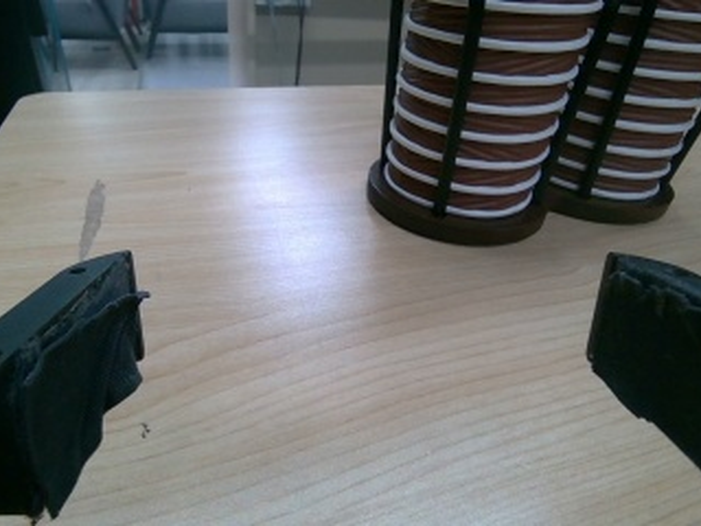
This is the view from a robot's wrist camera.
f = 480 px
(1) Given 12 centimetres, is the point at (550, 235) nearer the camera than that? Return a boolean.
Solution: false
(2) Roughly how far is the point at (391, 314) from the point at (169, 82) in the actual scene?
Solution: 303.6 centimetres
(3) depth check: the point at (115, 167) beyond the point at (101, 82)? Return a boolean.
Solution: false
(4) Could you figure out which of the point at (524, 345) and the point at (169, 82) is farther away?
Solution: the point at (169, 82)
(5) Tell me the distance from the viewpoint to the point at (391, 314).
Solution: 20.9 centimetres
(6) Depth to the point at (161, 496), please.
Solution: 13.2 centimetres
